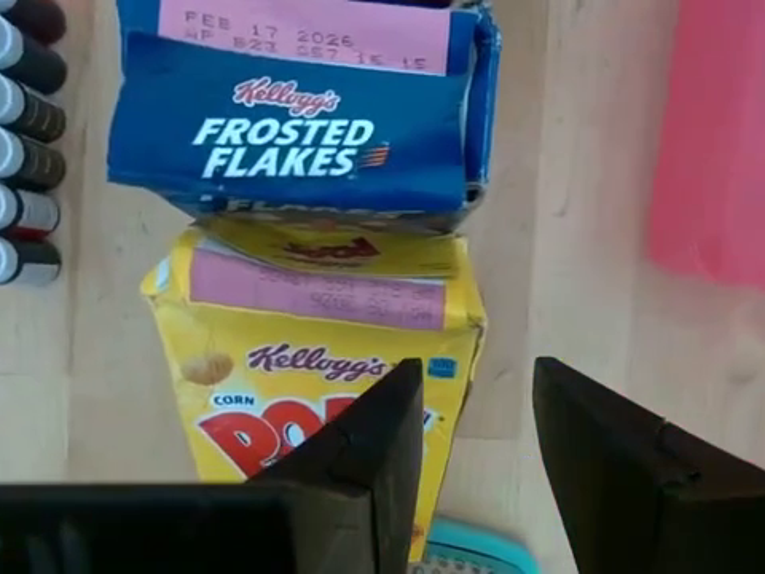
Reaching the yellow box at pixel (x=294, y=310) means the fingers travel 0.04 meters to the left, 0.01 meters up and 0.01 meters forward.
